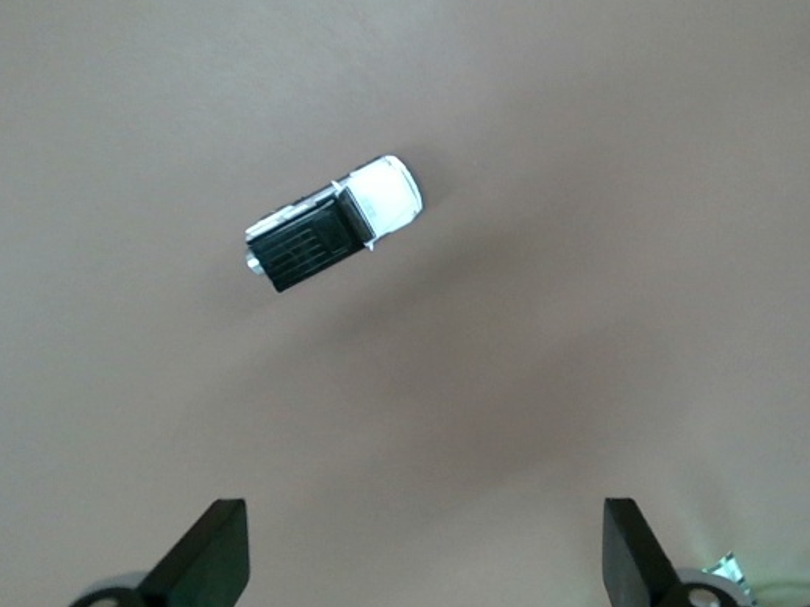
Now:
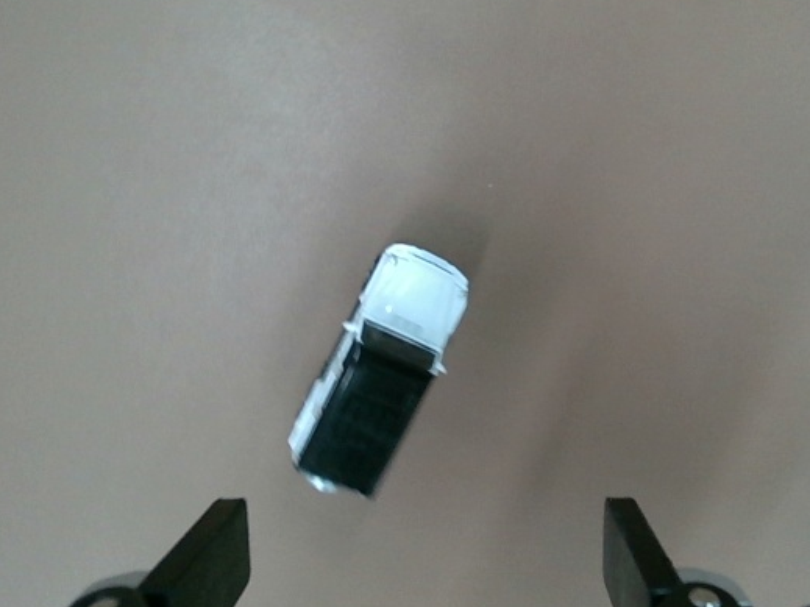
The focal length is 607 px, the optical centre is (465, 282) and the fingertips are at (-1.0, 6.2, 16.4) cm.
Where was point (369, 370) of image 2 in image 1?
[330, 216]
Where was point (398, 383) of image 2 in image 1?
[342, 236]
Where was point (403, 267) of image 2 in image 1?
[389, 173]
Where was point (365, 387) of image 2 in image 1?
[321, 225]
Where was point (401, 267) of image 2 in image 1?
[388, 172]
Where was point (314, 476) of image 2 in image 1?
[253, 256]
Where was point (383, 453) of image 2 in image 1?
[304, 271]
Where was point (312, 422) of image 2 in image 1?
[274, 224]
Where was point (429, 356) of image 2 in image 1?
[369, 235]
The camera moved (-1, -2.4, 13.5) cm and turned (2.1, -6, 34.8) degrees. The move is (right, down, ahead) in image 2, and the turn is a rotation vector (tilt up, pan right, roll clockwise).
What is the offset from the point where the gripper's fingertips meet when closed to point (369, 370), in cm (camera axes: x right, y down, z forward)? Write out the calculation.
In image 1: (330, 216)
Lens distortion: small
Corrected for the turn = (330, 216) rotated by (-2.1, 6, -34.8) degrees = (385, 307)
Shift in y = 307 - 370 = -63 px
Pixels from centre = 307 - 282 = 25 px
Depth = (focal length * move down - pixels from centre * move ahead) / shift = (607 * (-2.4) - 25 * 13.5) / (-63) = (-1456.8 - 337.5) / (-63) = -1794.3 / (-63) = 28.5 cm
Right of the camera = (x - centre x) * depth / focal length = (369 - 465) * 28.5 / 607 = -4.5 cm
Down from the camera = (y - centre y) * depth / focal length = (370 - 282) * 28.5 / 607 = 4.1 cm
From the fingertips = (right, down, depth) - fingertips = (-4.5, 4.1, 28.5) - (-1.0, 6.2, 16.4) = (-3.5, -2.1, 12.1) cm
Would the fingertips close on that exact spot? no
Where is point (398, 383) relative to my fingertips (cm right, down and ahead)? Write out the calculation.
In image 1: (342, 236)
Lens distortion: small
Corrected for the turn = (342, 236) rotated by (-2.1, 6, -34.8) degrees = (406, 316)
Shift in y = 316 - 383 = -67 px
Pixels from centre = 316 - 282 = 34 px
Depth = (focal length * move down - pixels from centre * move ahead) / shift = (607 * (-2.4) - 34 * 13.5) / (-67) = (-1456.8 - 459) / (-67) = -1915.8 / (-67) = 28.6 cm
Right of the camera = (x - centre x) * depth / focal length = (398 - 465) * 28.6 / 607 = -3.2 cm
Down from the camera = (y - centre y) * depth / focal length = (383 - 282) * 28.6 / 607 = 4.8 cm
From the fingertips = (right, down, depth) - fingertips = (-3.2, 4.8, 28.6) - (-1.0, 6.2, 16.4) = (-2.2, -1.4, 12.2) cm
Would the fingertips close on that exact spot? no
